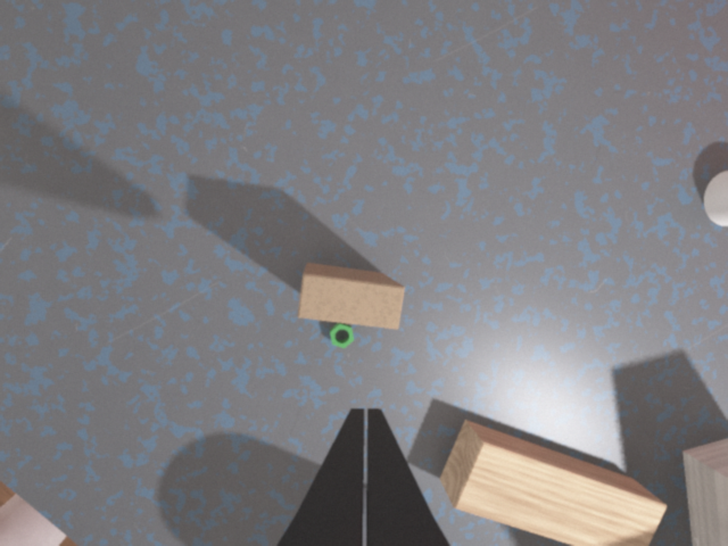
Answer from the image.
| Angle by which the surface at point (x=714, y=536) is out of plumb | 0° |
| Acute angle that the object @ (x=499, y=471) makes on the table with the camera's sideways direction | 22° |
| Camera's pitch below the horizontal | 81° |
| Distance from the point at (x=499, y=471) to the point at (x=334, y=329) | 0.13 m |
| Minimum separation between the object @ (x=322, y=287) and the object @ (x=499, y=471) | 0.09 m |
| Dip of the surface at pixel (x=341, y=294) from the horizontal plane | 0° |
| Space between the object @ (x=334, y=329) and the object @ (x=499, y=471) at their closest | 0.09 m |
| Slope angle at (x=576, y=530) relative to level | 0° |
